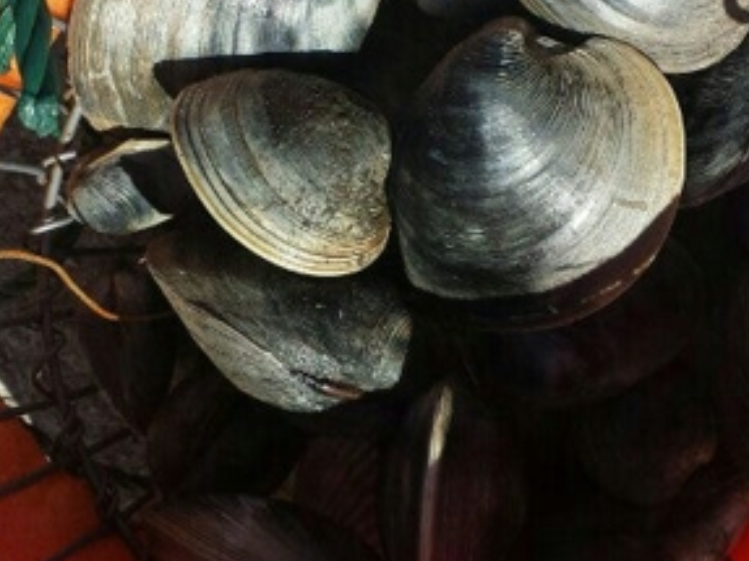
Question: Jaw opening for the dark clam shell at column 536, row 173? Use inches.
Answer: 3 in.

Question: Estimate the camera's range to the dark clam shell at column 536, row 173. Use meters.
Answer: 0.58 m.

